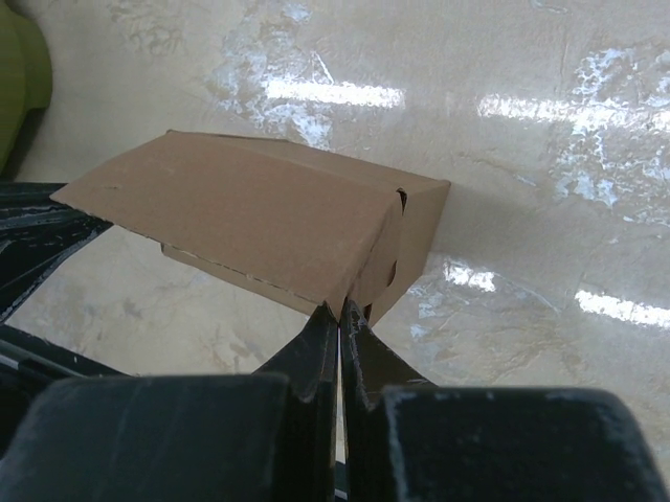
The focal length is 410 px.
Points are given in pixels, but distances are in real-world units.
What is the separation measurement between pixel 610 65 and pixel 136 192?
22.1 centimetres

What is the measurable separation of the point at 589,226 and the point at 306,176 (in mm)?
157

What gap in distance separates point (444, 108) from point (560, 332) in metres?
0.143

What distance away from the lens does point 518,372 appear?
24.6 cm

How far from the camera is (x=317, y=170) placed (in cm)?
15.8

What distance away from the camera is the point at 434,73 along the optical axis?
0.750ft

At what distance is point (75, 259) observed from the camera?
386mm

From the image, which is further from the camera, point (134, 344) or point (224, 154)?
point (134, 344)

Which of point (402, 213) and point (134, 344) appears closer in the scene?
point (402, 213)

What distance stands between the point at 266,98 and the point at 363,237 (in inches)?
7.15

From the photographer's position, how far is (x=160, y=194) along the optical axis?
145mm

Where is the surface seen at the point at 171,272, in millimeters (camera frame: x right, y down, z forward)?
(-143, 12, 341)

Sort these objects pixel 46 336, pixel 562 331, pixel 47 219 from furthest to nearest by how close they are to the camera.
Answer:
pixel 46 336, pixel 562 331, pixel 47 219

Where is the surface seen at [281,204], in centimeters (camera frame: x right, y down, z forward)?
(-2.1, -1.8, 14.1)

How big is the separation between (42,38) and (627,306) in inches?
18.34

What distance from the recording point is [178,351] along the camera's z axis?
35.8 cm

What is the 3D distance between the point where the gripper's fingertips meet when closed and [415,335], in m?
0.132

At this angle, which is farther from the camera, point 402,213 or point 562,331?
point 562,331

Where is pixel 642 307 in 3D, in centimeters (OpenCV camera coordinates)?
(15.7, 2.7, 21.4)

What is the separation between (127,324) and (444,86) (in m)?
0.335

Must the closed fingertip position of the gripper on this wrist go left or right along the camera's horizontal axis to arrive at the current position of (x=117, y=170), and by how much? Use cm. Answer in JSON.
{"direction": "left", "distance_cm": 8.5}

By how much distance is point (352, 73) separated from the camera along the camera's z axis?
0.247 m

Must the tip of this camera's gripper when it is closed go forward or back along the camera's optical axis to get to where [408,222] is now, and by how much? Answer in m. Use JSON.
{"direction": "forward", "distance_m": 0.026}

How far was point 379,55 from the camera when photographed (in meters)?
0.238

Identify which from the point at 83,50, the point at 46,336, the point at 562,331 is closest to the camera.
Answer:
the point at 562,331

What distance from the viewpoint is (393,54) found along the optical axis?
23.5 centimetres

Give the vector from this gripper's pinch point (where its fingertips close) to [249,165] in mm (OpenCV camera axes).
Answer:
(-35, -53, 9)
